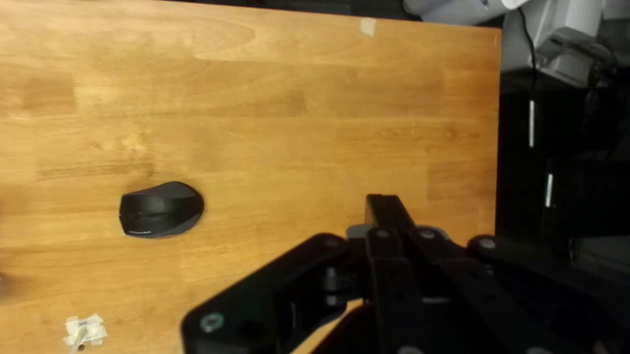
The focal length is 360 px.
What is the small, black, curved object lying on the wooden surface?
It is a computer mouse.
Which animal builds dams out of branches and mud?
Beavers build dams out of branches and mud.
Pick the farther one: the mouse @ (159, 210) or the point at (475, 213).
the point at (475, 213)
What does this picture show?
A dark gripper reaches over a light brown wooden table with a black computer mouse on it and some bits of whitish tape, with white equipment beyond the table's edge.
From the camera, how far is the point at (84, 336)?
47.3 cm
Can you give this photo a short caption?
Robot gripper above a wooden table
